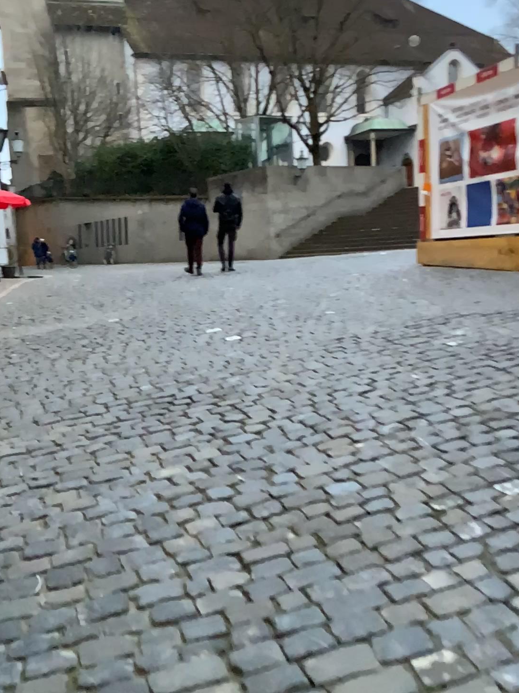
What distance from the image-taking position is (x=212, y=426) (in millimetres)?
4267

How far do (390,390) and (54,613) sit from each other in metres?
2.57

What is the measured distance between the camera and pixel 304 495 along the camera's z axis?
10.6 ft

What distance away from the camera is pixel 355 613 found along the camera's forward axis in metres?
2.33

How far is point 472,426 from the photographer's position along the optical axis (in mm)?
3827

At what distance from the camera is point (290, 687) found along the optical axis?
2.01 meters

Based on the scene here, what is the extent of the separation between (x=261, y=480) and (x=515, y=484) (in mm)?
1088

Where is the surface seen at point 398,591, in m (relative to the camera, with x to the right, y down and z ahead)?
(0.44, 0.77, 2.43)

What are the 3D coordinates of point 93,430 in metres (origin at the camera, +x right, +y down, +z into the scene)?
(-0.97, 0.49, 4.45)

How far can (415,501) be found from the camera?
306cm

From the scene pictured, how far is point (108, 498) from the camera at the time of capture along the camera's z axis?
342 cm

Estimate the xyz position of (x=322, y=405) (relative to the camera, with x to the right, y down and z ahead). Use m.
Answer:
(0.37, 0.34, 4.43)

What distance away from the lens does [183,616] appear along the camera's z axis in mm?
2415

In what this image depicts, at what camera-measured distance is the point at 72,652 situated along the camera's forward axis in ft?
7.49
